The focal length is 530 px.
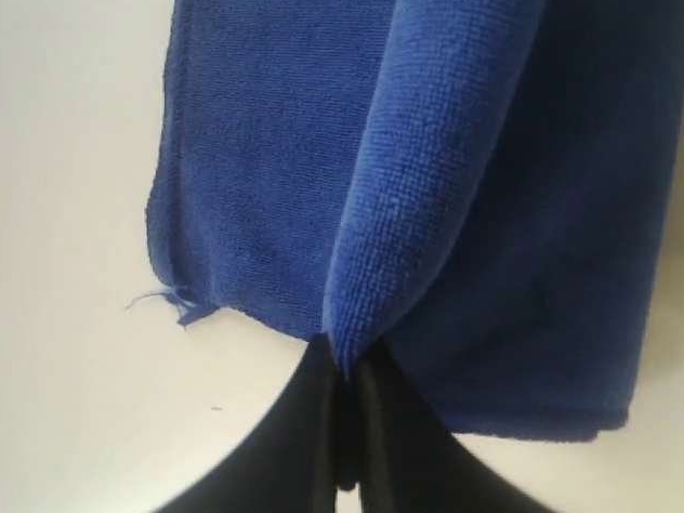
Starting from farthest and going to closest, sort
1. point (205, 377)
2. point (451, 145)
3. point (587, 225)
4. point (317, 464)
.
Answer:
point (205, 377) > point (587, 225) > point (451, 145) > point (317, 464)

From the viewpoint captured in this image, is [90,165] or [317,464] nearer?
[317,464]

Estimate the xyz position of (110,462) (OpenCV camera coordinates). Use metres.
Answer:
(-0.113, 0.100, 0.267)

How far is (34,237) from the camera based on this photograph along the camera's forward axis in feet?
0.958

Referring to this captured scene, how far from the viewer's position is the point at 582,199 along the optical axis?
0.486 ft

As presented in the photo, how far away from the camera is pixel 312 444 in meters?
0.076

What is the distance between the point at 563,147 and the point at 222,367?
0.164m

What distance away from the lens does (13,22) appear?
0.297 m

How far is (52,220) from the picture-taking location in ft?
0.933

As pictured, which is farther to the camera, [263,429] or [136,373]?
[136,373]

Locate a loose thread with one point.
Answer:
[169, 299]

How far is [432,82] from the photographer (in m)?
0.101

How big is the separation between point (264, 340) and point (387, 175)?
13.9 cm

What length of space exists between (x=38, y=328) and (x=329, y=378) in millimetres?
255

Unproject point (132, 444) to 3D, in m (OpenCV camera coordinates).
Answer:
(-0.100, 0.089, 0.261)

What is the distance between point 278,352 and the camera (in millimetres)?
223

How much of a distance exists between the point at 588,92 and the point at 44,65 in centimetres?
27.2

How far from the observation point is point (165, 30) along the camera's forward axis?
243 millimetres
